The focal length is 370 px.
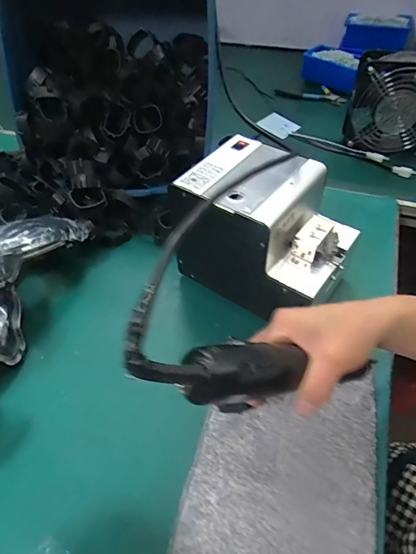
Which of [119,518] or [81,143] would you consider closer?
[119,518]

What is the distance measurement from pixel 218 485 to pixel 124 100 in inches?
20.63

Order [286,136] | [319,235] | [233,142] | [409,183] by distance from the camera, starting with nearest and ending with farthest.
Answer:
[319,235] → [233,142] → [409,183] → [286,136]

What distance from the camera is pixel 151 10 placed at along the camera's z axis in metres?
0.552

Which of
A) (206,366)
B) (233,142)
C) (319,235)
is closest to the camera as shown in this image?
(206,366)

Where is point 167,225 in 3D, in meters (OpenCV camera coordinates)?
(-0.054, -0.068, 0.507)

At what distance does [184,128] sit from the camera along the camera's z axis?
586 mm

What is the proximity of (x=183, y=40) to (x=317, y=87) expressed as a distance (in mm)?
397

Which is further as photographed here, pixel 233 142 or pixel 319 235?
pixel 233 142

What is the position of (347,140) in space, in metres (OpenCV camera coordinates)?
(0.250, -0.244, 0.680)

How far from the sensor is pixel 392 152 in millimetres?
675

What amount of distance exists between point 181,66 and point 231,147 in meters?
0.268

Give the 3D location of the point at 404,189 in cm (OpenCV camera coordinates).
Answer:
(34.0, -15.0, 65.2)

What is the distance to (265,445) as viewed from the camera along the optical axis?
0.346 metres

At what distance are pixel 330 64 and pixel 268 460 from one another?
2.795 feet

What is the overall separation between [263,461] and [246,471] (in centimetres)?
1.7

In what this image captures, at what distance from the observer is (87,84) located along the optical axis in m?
0.562

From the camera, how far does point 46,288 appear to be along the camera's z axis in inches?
19.69

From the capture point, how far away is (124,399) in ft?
1.301

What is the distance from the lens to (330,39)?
111.9 centimetres

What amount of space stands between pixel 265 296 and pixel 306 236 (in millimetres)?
86

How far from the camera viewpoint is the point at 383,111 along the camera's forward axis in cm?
63.8

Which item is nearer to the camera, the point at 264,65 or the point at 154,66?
the point at 154,66
